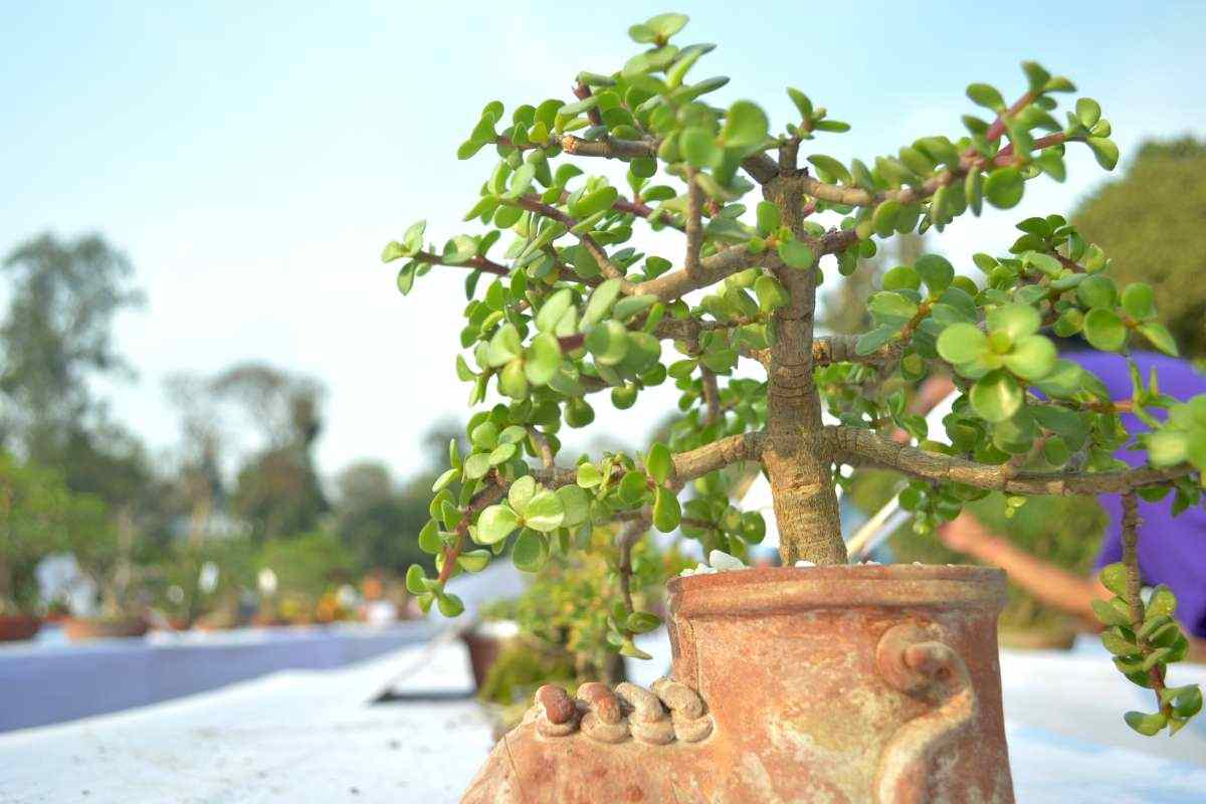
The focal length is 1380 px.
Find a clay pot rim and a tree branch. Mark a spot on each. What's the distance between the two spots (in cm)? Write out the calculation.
Clay pot rim: pixel (837, 588), depth: about 53.5 cm
Tree branch: pixel (988, 473), depth: about 58.4 cm
Difference in the image plane: about 8.4 cm
Depth difference = 58.4 - 53.5 = 4.9 cm
Total distance = sqrt(difference in the image plane^2 + depth difference^2) = sqrt(8.4^2 + 4.9^2) = 9.7 cm
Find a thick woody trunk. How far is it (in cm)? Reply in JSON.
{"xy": [798, 421], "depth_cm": 61.6}
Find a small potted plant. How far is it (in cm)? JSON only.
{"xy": [561, 624], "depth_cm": 129.8}
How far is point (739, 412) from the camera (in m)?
0.779
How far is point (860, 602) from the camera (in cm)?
53.4
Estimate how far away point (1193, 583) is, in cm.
120.5
